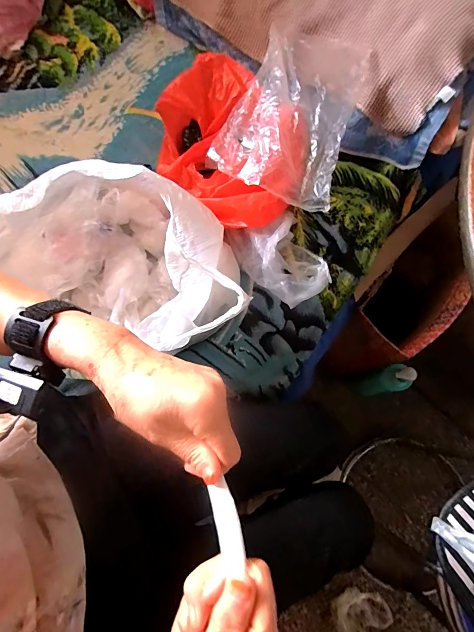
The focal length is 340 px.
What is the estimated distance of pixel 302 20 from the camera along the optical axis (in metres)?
0.579

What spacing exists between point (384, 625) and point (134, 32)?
144.8cm

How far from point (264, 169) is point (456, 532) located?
59.8 cm

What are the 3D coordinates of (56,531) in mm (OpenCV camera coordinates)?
(-179, 214, 341)

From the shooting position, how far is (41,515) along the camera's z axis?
34.1cm

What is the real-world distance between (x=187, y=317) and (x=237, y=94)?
0.392 metres

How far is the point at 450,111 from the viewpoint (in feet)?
1.827

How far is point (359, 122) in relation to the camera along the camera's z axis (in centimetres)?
62.1

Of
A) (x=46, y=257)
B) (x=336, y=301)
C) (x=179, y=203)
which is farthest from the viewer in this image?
(x=336, y=301)

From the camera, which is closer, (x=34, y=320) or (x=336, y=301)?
(x=34, y=320)

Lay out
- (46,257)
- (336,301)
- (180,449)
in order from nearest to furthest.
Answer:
(180,449)
(46,257)
(336,301)

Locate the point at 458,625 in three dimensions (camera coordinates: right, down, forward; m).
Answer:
(0.317, 0.443, 0.493)

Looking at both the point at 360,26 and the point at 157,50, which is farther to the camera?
the point at 157,50

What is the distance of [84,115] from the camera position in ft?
2.231

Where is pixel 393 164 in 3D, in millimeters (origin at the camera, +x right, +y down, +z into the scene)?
(296, -286, 651)

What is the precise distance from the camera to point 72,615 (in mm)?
323

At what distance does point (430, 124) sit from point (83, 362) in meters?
0.643

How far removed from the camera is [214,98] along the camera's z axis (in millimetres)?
602

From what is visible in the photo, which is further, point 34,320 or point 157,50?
point 157,50

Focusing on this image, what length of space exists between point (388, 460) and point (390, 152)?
78.1 cm

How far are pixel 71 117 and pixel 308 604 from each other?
1.233 meters

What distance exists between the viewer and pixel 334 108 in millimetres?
571

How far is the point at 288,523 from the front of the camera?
1.536 feet
